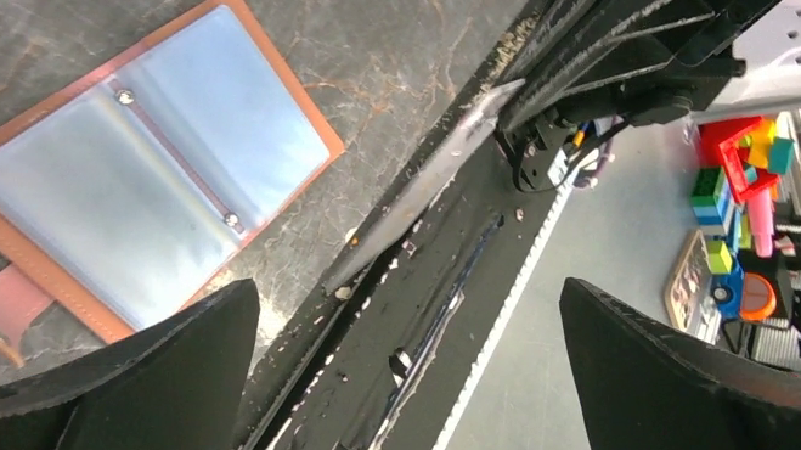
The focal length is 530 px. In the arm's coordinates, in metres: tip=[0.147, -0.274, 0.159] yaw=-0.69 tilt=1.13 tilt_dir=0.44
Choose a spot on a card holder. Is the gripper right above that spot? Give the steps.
Card holder: pixel (122, 187)
Going straight down, the gripper lands at: (208, 278)
Error right in the image ≈ -0.042 m
Error up in the image ≈ 0.040 m
Image right, in the arm's axes = (cos(yaw), sin(yaw)) = (cos(-0.69), sin(-0.69)) = (0.771, -0.637)
Image up, in the arm's axes = (-sin(yaw), cos(yaw)) = (0.637, 0.771)
Move = error right · image right + error up · image up = -0.042 · (0.771, -0.637) + 0.040 · (0.637, 0.771) = (-0.007, 0.058) m
Target = tip + move = (0.147, -0.274) + (-0.007, 0.058) = (0.140, -0.216) m
Length of the move = √((-0.007)² + 0.058²) = 0.058 m
Lined up (within 0.02 m)? 0.058 ≥ 0.02, so no
